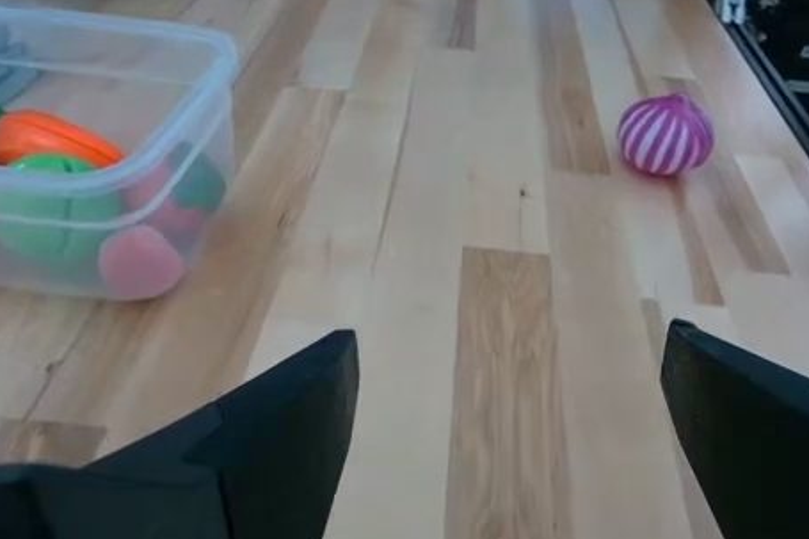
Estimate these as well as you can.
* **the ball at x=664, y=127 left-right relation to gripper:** right
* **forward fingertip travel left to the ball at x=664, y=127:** 9.7 inches
